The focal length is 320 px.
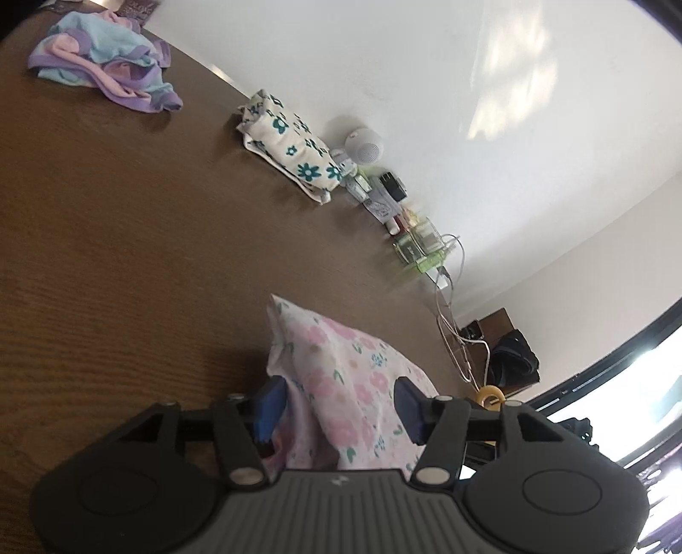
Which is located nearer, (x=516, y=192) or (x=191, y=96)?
(x=191, y=96)

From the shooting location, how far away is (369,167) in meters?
0.714

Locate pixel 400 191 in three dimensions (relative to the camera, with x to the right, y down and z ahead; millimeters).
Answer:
(146, -284, 728)

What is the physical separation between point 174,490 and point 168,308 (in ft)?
0.436

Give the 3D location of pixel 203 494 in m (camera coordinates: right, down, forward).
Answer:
(-0.026, 0.036, 0.049)

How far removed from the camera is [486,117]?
0.635m

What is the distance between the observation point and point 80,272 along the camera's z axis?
0.118 meters

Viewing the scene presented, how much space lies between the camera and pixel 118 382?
0.114 metres

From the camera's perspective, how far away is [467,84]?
0.547 m

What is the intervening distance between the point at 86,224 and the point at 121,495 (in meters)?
0.156

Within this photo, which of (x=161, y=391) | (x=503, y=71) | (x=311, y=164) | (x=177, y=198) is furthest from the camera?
(x=503, y=71)

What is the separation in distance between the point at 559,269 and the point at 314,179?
1.570 meters

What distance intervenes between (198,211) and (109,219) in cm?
8.3

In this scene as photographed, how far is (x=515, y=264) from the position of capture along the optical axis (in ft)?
4.378

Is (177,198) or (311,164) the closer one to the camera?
(177,198)

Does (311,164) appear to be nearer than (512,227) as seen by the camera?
Yes

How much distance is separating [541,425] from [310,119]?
658mm

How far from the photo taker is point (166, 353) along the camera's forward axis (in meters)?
0.145

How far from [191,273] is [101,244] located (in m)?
0.064

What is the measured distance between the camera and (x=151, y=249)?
0.166 m

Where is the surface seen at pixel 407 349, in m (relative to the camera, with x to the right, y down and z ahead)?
(0.097, 0.060, 0.449)

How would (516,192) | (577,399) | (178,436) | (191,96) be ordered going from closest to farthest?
(178,436), (191,96), (516,192), (577,399)

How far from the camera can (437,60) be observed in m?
0.487
